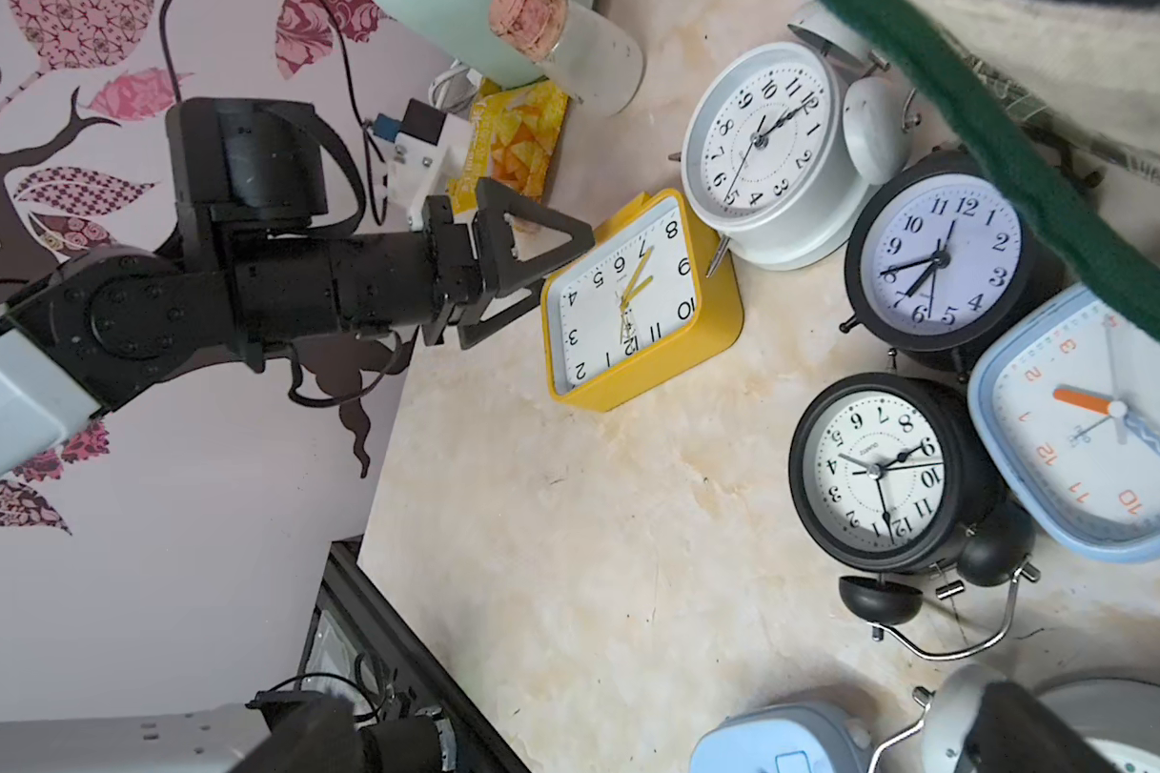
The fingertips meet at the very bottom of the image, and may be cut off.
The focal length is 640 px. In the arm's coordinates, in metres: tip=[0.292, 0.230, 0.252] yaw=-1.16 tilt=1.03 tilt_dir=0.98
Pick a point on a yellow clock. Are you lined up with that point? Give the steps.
Yellow clock: at (641, 315)
Where the gripper would land, going straight down: (1061, 652)
Gap right in the image ~ -0.208 m
Gap up in the image ~ 0.188 m
Image right, in the arm's axes = (cos(yaw), sin(yaw)) = (cos(-1.16), sin(-1.16)) = (0.399, -0.917)
Image up, in the arm's axes = (-sin(yaw), cos(yaw)) = (0.917, 0.399)
Move = gap right * image right + gap up * image up = -0.208 * (0.399, -0.917) + 0.188 * (0.917, 0.399) = (0.089, 0.266) m
New position = tip + move = (0.292, 0.230) + (0.089, 0.266) = (0.381, 0.496) m
Distance to move = sqrt(0.089**2 + 0.266**2) = 0.280 m
Lined up (within 0.02 m)? 0.280 >= 0.02, so no
